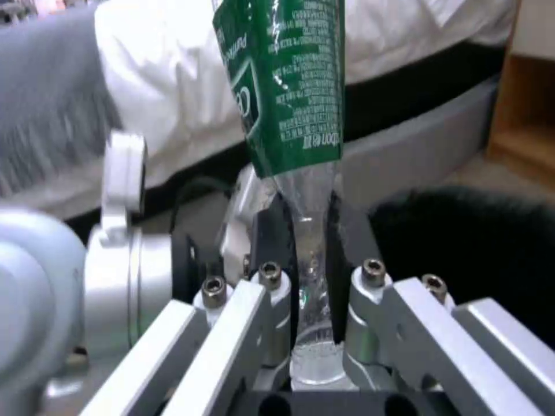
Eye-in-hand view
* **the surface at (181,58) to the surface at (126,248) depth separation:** 13.6in
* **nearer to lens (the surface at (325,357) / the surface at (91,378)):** The surface at (325,357)
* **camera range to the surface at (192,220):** 30.3in
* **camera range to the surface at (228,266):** 9.4in
